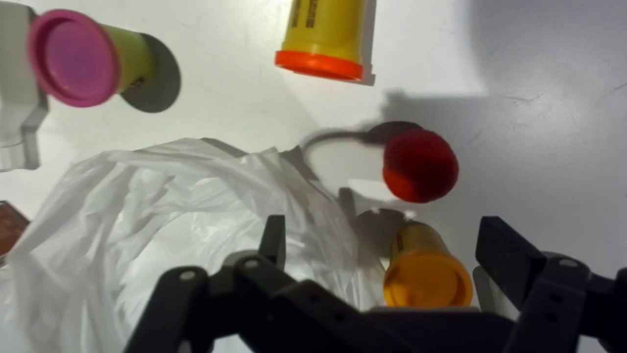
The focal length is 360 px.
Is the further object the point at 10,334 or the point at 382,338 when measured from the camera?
the point at 10,334

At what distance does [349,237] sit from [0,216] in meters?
0.283

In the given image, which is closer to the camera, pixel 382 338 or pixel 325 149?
pixel 382 338

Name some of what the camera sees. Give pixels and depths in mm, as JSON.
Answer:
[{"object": "red ball", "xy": [420, 165], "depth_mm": 200}, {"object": "orange tub", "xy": [426, 281], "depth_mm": 192}]

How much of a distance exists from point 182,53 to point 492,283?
27.3 centimetres

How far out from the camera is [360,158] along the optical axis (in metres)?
0.247

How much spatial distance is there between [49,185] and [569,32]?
38.3 centimetres

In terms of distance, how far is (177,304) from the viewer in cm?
9.5

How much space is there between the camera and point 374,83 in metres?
0.230

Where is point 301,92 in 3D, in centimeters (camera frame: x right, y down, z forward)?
(-0.9, -5.7, 23.8)

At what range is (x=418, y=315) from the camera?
0.095 metres

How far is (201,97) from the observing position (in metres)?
0.249

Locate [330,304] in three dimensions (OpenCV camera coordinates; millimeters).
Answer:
(4, 31, 89)

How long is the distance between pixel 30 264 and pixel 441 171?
0.265m

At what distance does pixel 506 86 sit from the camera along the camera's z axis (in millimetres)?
220

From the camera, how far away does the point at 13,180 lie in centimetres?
29.6

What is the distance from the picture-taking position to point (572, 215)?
240 mm
